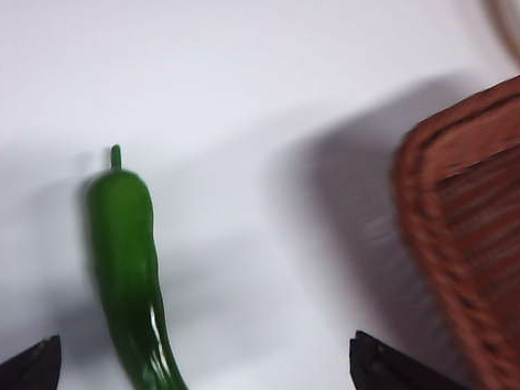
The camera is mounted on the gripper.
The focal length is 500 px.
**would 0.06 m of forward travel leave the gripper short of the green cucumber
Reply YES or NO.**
YES

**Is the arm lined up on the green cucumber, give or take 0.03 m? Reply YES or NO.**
NO

